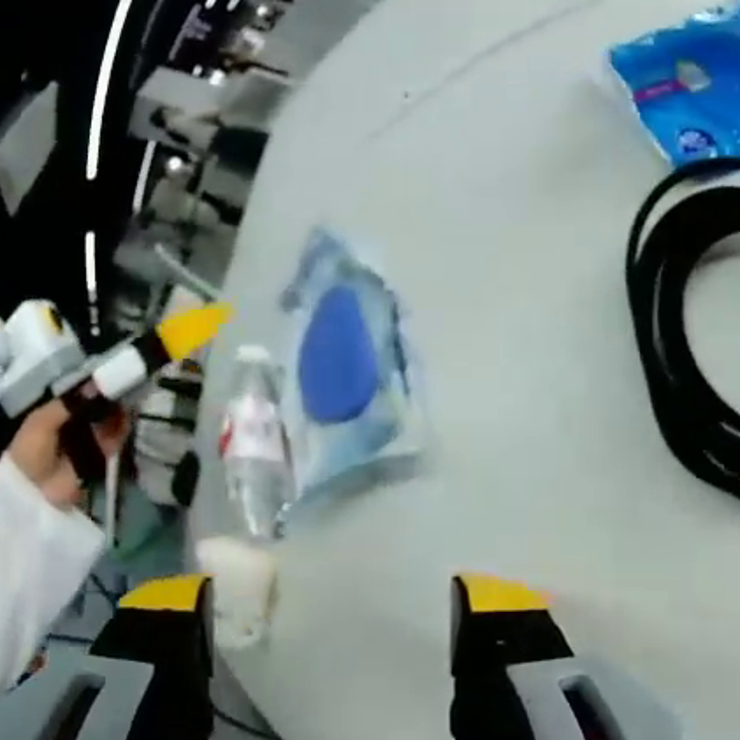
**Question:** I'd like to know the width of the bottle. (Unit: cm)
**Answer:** ~5.3 cm

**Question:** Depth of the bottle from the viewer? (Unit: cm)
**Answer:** ~28.3 cm

